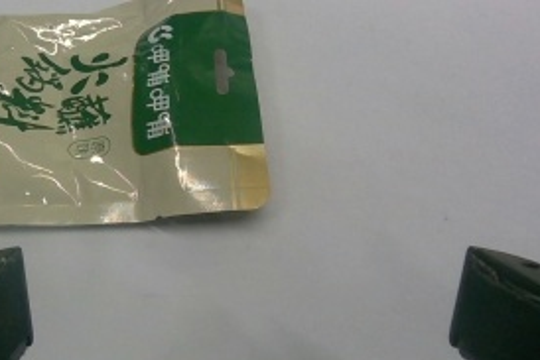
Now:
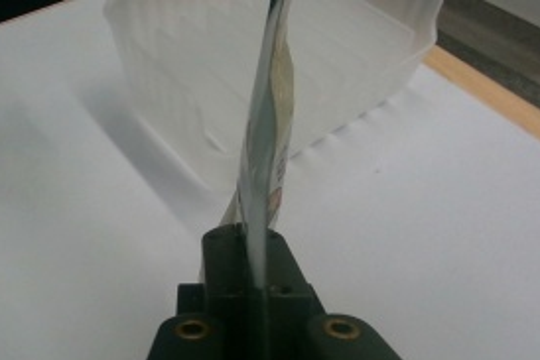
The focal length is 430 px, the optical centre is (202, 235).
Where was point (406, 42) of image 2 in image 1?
out of view
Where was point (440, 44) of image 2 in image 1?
out of view
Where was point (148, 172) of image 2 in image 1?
out of view
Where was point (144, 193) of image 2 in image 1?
out of view
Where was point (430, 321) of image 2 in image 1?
out of view
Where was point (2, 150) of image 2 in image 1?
out of view
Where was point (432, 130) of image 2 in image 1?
out of view
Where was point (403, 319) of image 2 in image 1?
out of view
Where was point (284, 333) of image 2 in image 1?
on the gripper
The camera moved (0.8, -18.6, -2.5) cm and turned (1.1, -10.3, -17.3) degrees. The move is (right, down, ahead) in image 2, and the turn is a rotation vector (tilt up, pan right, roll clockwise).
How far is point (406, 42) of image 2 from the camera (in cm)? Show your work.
Match in image 1: out of view, so can't triangulate
Depth ≈ 32.2 cm
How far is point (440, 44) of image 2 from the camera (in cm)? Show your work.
Match in image 1: out of view, so can't triangulate
Depth ≈ 141.9 cm
